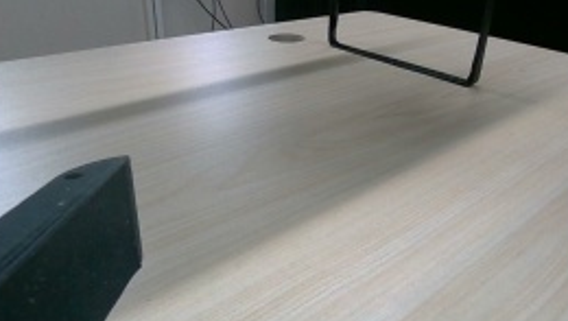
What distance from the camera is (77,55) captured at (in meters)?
0.53

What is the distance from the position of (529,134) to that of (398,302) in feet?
0.73

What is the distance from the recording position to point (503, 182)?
290mm

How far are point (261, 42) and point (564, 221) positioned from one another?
43.6cm

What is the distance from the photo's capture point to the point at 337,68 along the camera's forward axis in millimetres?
504

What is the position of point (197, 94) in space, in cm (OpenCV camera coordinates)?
(-7.6, -5.9, 42.7)

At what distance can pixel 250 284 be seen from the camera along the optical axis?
214 mm

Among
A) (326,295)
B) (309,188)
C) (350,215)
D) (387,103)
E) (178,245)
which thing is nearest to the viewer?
(326,295)

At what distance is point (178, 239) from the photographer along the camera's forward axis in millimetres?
243

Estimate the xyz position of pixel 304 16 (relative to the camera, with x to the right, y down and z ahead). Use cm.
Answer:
(7.4, -50.2, 162.8)

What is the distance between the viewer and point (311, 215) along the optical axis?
261 mm

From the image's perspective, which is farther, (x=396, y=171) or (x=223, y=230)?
(x=396, y=171)

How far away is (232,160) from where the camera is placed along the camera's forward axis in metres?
0.32

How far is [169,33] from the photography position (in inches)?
70.52

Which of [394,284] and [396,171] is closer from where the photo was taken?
[394,284]

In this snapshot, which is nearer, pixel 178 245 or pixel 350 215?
pixel 178 245

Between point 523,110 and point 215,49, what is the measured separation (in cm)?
34.9

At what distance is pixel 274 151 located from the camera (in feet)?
1.08

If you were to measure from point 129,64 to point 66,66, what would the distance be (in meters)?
0.06

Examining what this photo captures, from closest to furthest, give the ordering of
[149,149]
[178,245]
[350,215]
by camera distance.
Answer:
[178,245], [350,215], [149,149]

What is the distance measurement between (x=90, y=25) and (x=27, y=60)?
122.0cm

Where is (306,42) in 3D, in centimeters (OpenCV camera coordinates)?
(3.0, -15.2, 60.5)

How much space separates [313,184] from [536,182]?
142 millimetres
